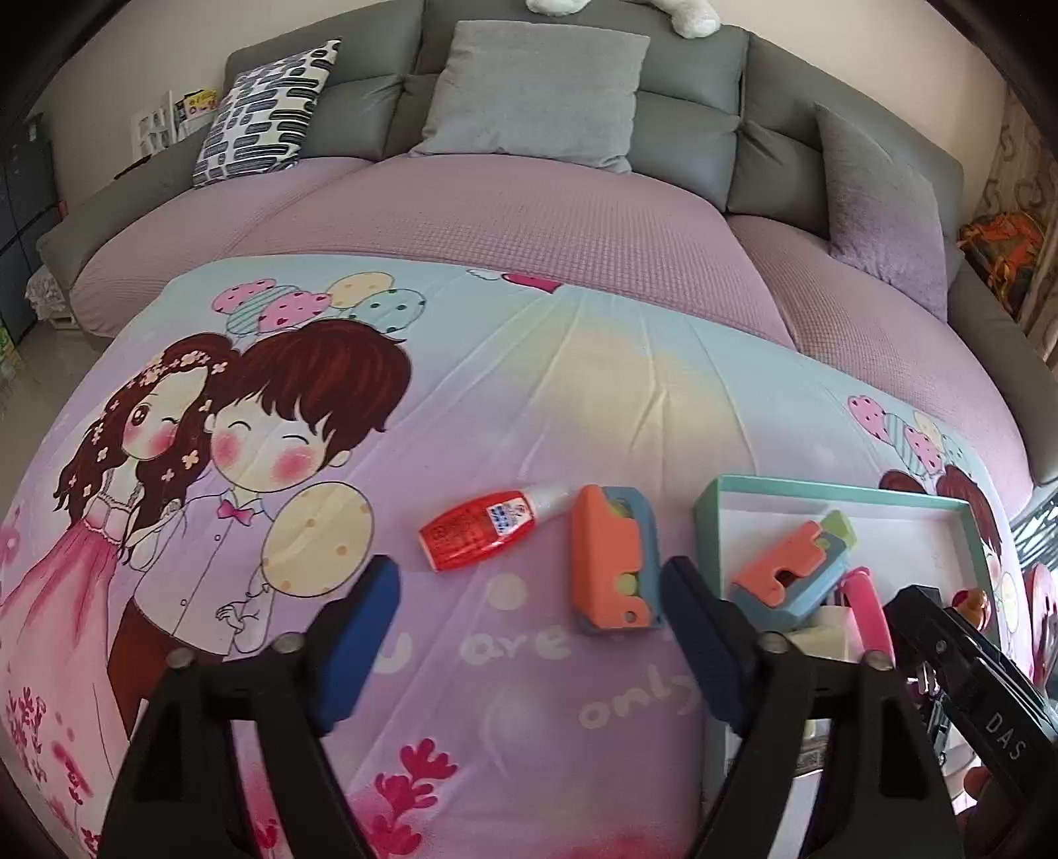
Would a 1 cm slot accommodate the red glue bottle widthwise?
nope
What is the direct line distance between the red glue bottle near (475, 529) and the teal-rimmed box near (721, 744) (cm)? Tell me briefly.
Roughly 14.0 cm in a straight line.
Which object has the greater depth, the pink-covered seat near (850, 320) or the teal-rimmed box? Answer in a sentence.
The pink-covered seat is farther.
